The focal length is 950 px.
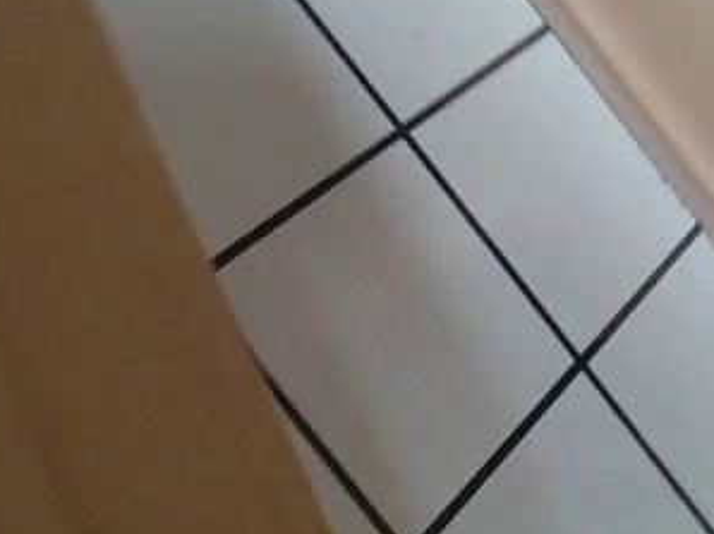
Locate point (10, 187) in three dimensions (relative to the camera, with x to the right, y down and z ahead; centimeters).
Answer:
(-2.6, -0.6, 7.1)

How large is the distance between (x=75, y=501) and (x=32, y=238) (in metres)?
0.020

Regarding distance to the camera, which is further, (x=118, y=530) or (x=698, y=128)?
(x=698, y=128)

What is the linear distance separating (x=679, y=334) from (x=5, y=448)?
326 mm

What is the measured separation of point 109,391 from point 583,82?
0.338 meters

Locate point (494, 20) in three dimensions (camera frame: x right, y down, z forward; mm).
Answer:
(52, -94, 367)

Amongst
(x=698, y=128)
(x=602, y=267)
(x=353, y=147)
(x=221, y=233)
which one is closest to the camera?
(x=221, y=233)

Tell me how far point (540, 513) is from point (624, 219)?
0.409 feet

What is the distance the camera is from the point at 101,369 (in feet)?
0.235

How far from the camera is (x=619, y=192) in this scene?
1.205 ft

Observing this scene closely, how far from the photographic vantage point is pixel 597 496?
1.011ft

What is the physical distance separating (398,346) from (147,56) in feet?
0.380

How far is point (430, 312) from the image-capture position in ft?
0.991

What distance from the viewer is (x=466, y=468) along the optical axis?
28.7 centimetres

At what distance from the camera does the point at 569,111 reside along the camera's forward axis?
14.56 inches

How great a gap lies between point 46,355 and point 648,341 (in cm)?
30.6

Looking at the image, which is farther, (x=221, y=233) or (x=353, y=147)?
(x=353, y=147)

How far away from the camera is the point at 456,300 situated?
12.15 inches

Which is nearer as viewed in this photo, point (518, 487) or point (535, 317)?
point (518, 487)

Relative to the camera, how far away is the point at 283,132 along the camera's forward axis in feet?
0.979

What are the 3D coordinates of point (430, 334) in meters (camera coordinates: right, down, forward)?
(0.023, 0.021, 0.299)

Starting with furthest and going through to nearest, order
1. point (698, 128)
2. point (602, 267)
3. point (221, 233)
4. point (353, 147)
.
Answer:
point (698, 128) → point (602, 267) → point (353, 147) → point (221, 233)

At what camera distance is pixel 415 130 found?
326 mm
